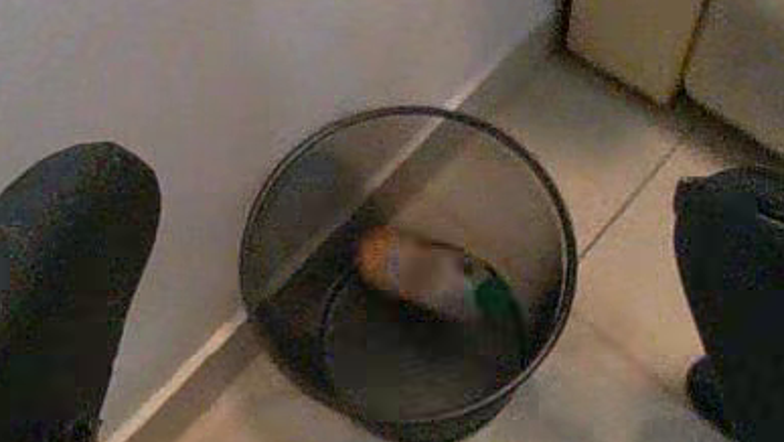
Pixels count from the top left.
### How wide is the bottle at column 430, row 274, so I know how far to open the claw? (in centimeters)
6.7 centimeters

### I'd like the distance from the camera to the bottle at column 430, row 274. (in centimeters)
80.5 centimeters

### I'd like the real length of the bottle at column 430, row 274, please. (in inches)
6.5 inches

